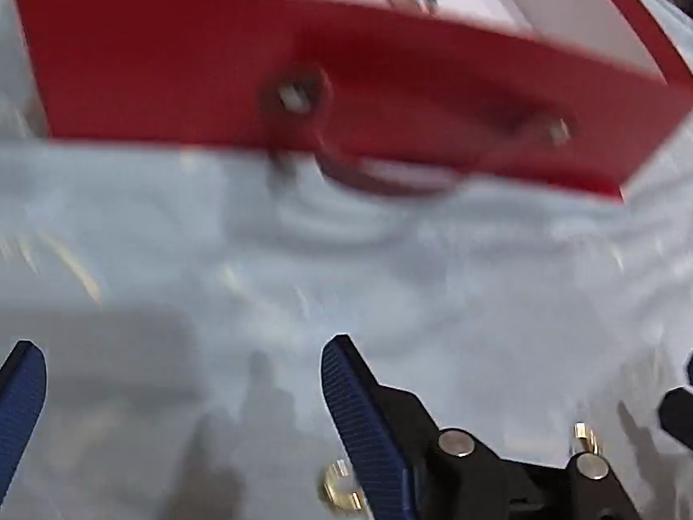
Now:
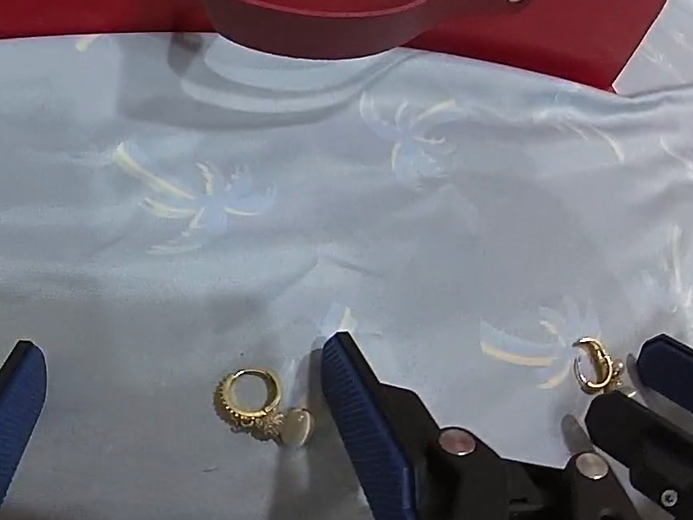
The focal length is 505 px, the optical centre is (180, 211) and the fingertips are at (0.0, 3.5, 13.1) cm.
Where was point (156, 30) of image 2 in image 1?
[252, 148]
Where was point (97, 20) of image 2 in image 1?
[201, 139]
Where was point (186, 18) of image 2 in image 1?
[281, 140]
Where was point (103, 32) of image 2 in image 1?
[203, 146]
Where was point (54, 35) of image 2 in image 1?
[155, 143]
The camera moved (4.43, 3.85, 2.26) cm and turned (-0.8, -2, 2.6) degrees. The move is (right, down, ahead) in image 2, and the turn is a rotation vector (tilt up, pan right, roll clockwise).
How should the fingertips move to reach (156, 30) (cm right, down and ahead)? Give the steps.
Same point in image 1: (252, 148)
Lens distortion: small
Without the rotation = (252, 148) rotated by (0.8, 2, -2.6) degrees = (267, 137)
Shift in x = 267 - 156 = 111 px
Pixels from centre = 267 - 180 = 87 px
Depth = (focal length × move right - pixels from centre × move ahead) / shift = (505 × 4.43 - 87 × 2.26) / 111 = (2237.15 - 196.62) / 111 = 2040.53 / 111 = 18.4 cm
Right of the camera ≈ -0.9 cm
Down from the camera ≈ -6.9 cm
Offset = (right, down, depth) - fingertips = (-0.9, -6.9, 18.4) - (0.0, 3.5, 13.1) = (-0.9, -10.4, 5.3) cm
Between the fingers? no
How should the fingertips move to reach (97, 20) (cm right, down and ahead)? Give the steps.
Same point in image 1: (201, 139)
Lens distortion: small
Without the rotation = (201, 139) rotated by (0.8, 2, -2.6) degrees = (215, 130)
Shift in x = 215 - 97 = 118 px
Pixels from centre = 215 - 180 = 35 px
Depth = (focal length × move right - pixels from centre × move ahead) / shift = (505 × 4.43 - 35 × 2.26) / 118 = (2237.15 - 79.1) / 118 = 2158.05 / 118 = 18.3 cm
Right of the camera ≈ -3.2 cm
Down from the camera ≈ -7.3 cm
Offset = (right, down, depth) - fingertips = (-3.2, -7.3, 18.3) - (0.0, 3.5, 13.1) = (-3.2, -10.8, 5.2) cm
Between the fingers? no
